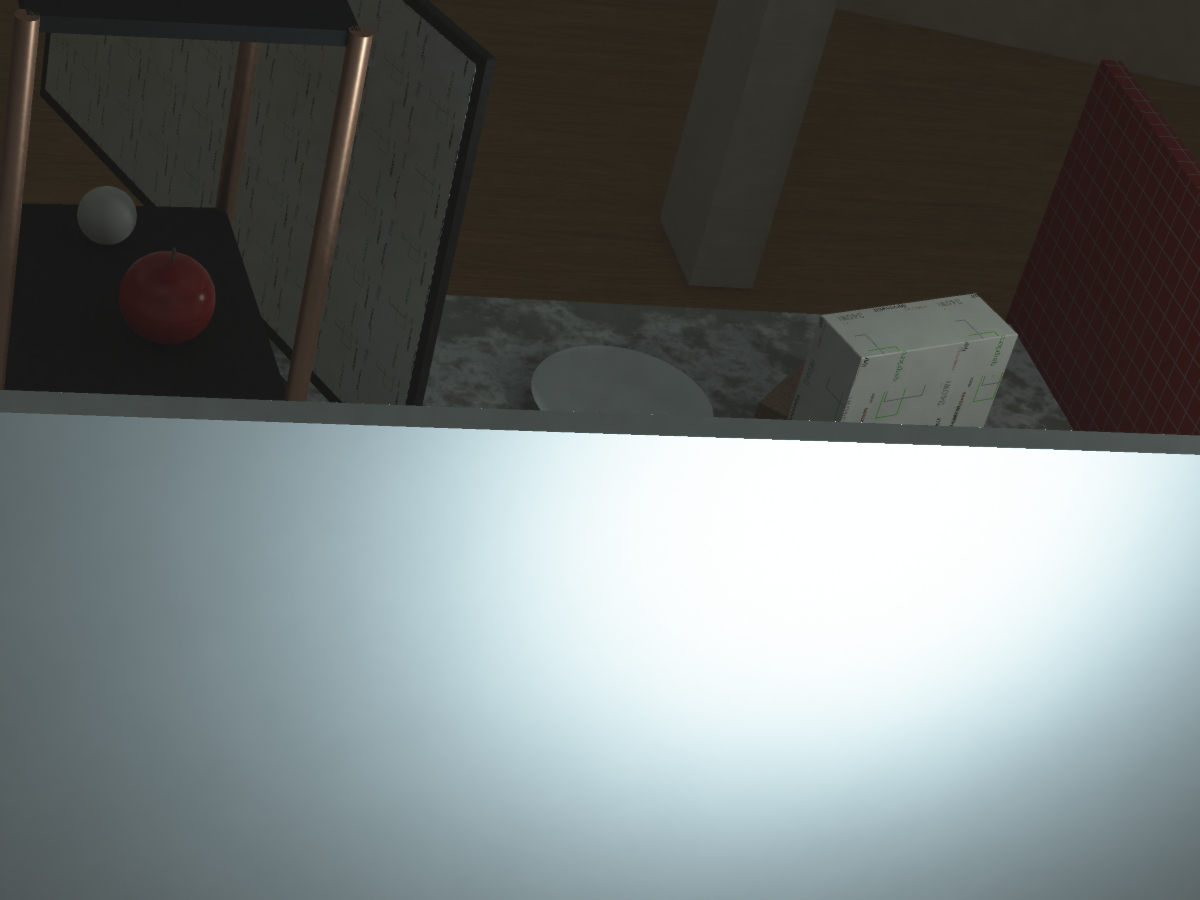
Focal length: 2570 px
(1) Is the spot at (423, 428) located more distant from the camera compared to the spot at (427, 108)? Yes or no?
Solution: no
(2) Camera-to-ball @ (107, 215) range, in m?
Solution: 1.73
(3) Quick one: depth of the spot at (583, 358), in m?
Solution: 2.27
(4) Work out how far the spot at (113, 312) is from the ball @ (107, 215). Report lengths in m.
Solution: 0.08
(5) Estimate the distance from the camera to the spot at (113, 312). Report lengths in m.
Solution: 1.70
(6) Measure the straight-line distance from the spot at (533, 898) to the spot at (423, 428). Report lengths in m.
Solution: 0.41
